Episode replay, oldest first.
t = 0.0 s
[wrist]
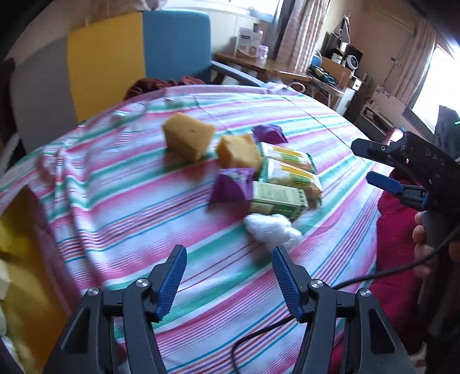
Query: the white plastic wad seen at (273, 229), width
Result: I'd put it at 40 millimetres.
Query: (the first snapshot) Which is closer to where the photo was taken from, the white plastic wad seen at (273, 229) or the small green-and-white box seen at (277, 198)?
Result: I'd say the white plastic wad.
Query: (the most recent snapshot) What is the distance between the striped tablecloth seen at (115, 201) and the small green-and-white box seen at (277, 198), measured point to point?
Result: Somewhere around 212 millimetres.
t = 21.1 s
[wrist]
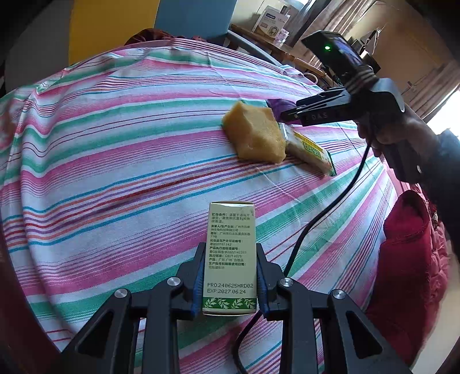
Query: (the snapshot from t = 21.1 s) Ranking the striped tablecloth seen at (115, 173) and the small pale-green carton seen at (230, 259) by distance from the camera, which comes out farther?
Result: The striped tablecloth, by depth.
